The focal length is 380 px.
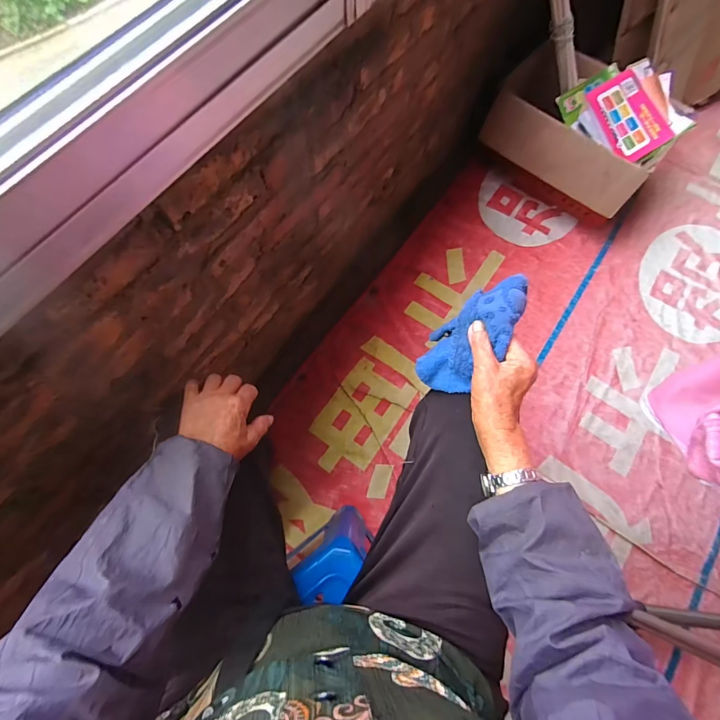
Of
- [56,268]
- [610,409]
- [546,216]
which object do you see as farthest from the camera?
[546,216]

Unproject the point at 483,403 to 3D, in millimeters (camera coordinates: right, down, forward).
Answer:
(132, 47, 400)

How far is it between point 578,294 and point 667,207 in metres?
0.462

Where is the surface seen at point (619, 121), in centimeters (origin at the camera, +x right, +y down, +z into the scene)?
(69.4, -63.9, 100.7)

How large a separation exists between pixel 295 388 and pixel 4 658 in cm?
68.8

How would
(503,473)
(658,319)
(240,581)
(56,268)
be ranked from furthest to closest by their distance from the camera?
1. (658,319)
2. (240,581)
3. (503,473)
4. (56,268)

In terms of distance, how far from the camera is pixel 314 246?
0.773 metres

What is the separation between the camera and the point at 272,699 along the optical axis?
27.0 cm

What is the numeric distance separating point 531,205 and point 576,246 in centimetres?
18.6

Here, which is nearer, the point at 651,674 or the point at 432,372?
the point at 651,674

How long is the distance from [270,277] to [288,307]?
0.497 ft

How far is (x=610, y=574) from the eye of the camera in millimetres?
319

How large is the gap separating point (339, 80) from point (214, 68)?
0.250m

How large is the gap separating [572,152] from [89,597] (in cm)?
124.7

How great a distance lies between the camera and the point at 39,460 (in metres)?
0.466

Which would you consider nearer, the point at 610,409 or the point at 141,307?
the point at 141,307

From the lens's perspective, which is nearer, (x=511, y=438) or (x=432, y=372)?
(x=511, y=438)

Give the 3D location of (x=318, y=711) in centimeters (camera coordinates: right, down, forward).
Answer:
(-2.7, 23.0, 24.5)

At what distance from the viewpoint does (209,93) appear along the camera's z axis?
0.355 m

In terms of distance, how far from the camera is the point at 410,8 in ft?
1.901

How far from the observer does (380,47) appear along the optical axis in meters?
0.576

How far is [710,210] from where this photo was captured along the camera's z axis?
1.177 m

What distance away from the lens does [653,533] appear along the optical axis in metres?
0.848
